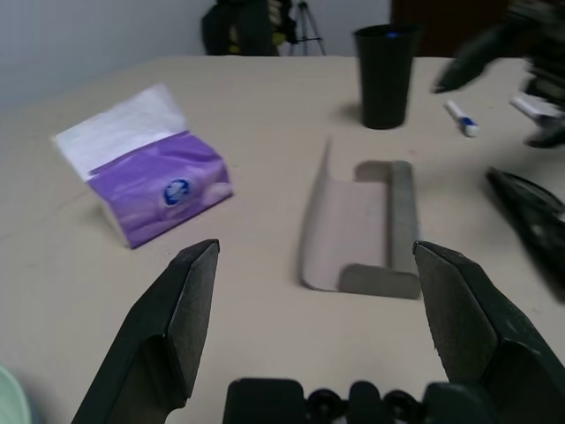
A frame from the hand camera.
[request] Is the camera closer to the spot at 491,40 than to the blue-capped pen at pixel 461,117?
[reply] Yep.
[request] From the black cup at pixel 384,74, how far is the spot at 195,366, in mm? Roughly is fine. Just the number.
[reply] 405
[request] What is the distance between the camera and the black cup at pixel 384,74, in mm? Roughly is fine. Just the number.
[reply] 411
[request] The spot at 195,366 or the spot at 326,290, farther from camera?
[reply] spot at 326,290
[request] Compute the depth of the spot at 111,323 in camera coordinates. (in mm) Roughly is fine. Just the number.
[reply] 254
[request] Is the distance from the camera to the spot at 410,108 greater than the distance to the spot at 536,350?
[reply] Yep.
